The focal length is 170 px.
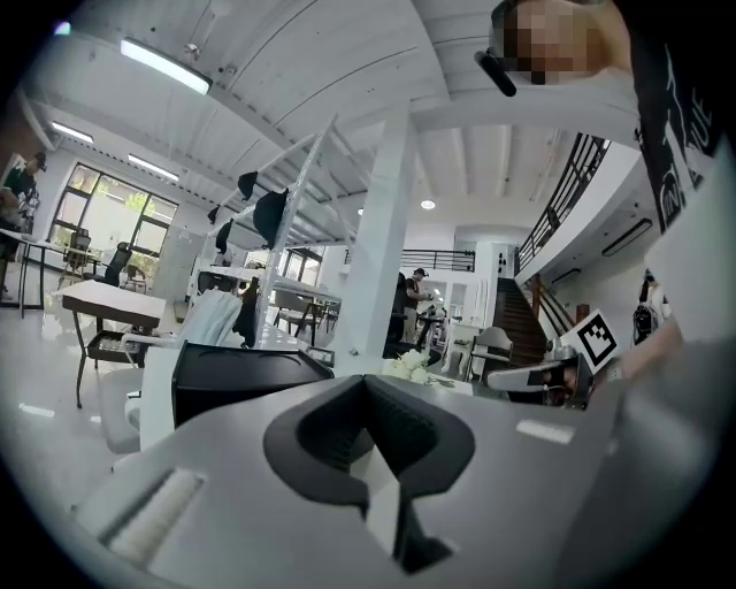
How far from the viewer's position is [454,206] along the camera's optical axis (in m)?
5.313

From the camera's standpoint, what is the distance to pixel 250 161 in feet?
7.178

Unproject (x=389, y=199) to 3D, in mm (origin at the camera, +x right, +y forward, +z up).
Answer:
(162, 965, 545)

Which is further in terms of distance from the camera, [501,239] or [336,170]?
[501,239]

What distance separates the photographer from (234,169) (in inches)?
93.39

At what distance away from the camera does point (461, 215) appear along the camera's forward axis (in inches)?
207.45

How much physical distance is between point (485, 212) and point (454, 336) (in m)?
4.915

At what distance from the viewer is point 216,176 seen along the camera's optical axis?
2422mm

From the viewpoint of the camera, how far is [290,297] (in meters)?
1.642

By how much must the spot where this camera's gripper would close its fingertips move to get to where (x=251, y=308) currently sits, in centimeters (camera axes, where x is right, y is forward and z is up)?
(-43.0, 48.3, -1.8)

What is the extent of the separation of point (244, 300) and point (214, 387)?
50.7 cm

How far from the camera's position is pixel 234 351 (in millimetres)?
276

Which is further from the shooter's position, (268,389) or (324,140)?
(324,140)

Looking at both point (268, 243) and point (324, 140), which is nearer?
point (268, 243)

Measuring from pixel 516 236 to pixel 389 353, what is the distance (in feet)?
20.806

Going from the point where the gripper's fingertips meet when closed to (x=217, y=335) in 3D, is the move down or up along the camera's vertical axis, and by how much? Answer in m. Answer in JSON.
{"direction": "down", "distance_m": 0.113}

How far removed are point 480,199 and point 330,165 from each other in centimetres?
604.5

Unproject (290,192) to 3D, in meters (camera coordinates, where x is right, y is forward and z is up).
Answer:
(-0.327, 0.695, 0.444)

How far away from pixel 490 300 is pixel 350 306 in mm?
2268

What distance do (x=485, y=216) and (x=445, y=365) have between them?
5.172 m

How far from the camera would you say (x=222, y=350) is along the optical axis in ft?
0.863

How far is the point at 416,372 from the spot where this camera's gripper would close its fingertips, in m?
0.383

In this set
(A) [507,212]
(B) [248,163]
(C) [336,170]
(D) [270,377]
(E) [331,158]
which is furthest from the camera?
(A) [507,212]

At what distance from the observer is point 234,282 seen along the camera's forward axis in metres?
2.228

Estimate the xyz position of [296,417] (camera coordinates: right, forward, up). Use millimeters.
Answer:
(-24, 54, -47)

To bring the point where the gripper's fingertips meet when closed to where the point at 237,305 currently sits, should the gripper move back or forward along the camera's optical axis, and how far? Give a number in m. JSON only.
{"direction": "forward", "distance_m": 0.479}

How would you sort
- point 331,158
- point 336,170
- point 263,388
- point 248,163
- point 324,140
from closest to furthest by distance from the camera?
point 263,388
point 324,140
point 331,158
point 336,170
point 248,163
